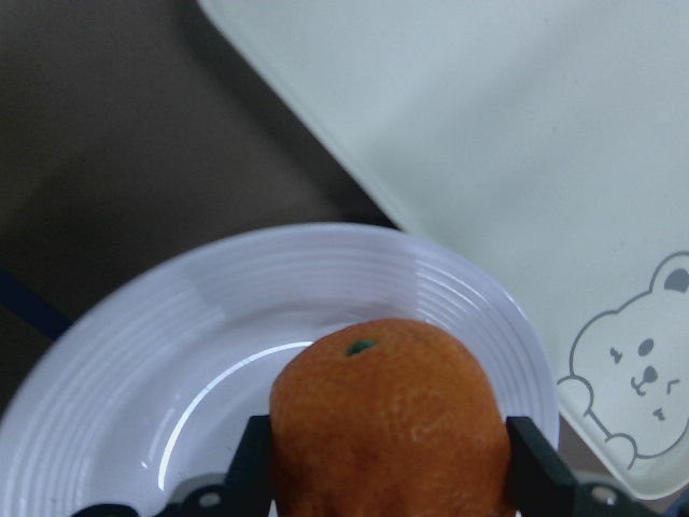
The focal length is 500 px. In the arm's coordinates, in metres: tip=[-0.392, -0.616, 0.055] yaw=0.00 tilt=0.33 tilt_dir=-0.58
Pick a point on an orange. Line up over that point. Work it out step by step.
Orange: at (385, 420)
Going straight down, the gripper lands at: (345, 369)
Offset right in the picture ≈ -0.011 m (measured parallel to the ground, though from here the point appears right of the landing spot)
Offset up in the picture ≈ 0.028 m (measured parallel to the ground, though from here the point appears below the landing spot)
Picture right, in the arm's axes = (cos(yaw), sin(yaw)) = (cos(0.00), sin(0.00)) = (1.000, 0.000)
Picture up, in the arm's axes = (-sin(yaw), cos(yaw)) = (0.000, 1.000)
Move = offset right × picture right + offset up × picture up = -0.011 × (1.000, 0.000) + 0.028 × (0.000, 1.000) = (-0.011, 0.028) m
New position = tip + move = (-0.392, -0.616) + (-0.011, 0.028) = (-0.403, -0.588) m
Distance to move = √((-0.011)² + 0.028²) = 0.030 m
Lined up before moving (within 0.02 m)? 0.030 ≥ 0.02, so no
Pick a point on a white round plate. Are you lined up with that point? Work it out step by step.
White round plate: at (137, 404)
Going straight down, the gripper lands at: (345, 369)
Offset right in the picture ≈ -0.079 m
Offset up in the picture ≈ 0.002 m
Picture right, in the arm's axes = (cos(yaw), sin(yaw)) = (cos(0.00), sin(0.00)) = (1.000, 0.000)
Picture up, in the arm's axes = (-sin(yaw), cos(yaw)) = (0.000, 1.000)
Move = offset right × picture right + offset up × picture up = -0.079 × (1.000, 0.000) + 0.002 × (0.000, 1.000) = (-0.079, 0.002) m
New position = tip + move = (-0.392, -0.616) + (-0.079, 0.002) = (-0.471, -0.614) m
Distance to move = √((-0.079)² + 0.002²) = 0.079 m
Lined up (within 0.02 m)? 0.079 ≥ 0.02, so no
